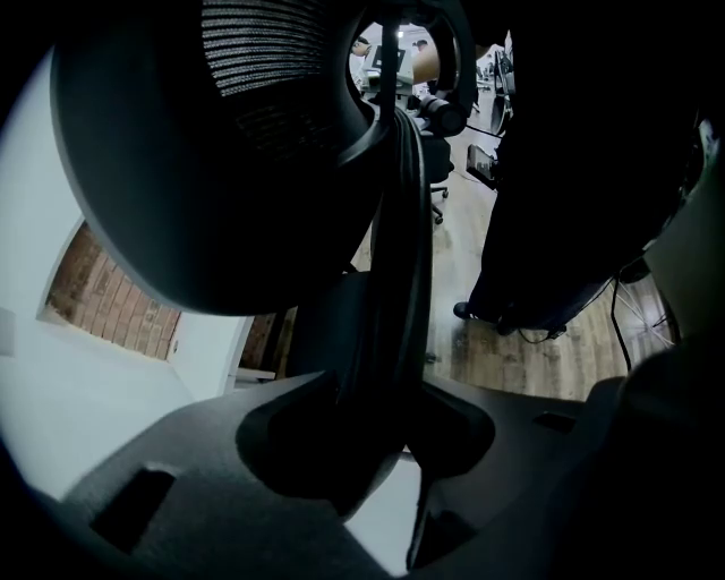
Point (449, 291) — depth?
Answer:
1.033 m
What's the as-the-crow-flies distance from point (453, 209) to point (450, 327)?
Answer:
1.060 m
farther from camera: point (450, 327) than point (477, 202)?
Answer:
no
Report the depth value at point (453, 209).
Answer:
1.338 m
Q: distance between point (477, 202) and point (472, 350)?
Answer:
1.299 m
